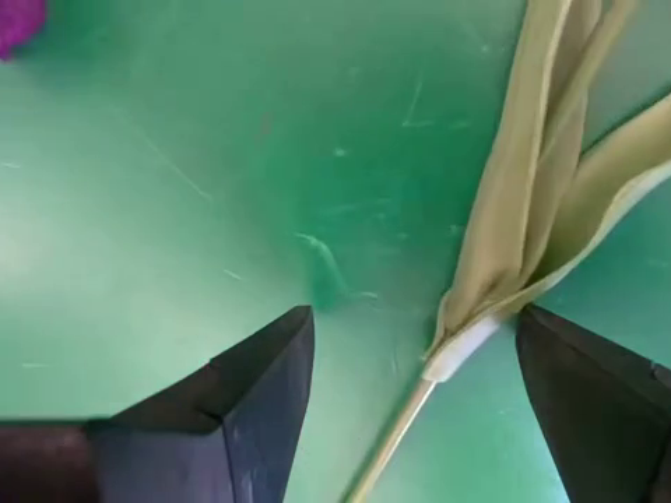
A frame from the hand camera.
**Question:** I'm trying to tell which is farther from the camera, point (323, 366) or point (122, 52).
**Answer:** Point (323, 366).

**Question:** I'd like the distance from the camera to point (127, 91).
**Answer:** 4.1 inches.

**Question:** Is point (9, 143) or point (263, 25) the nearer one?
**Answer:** Point (263, 25).

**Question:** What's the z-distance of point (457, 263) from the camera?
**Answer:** 4.1 inches.

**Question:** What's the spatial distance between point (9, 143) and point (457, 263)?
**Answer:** 4.4 inches.

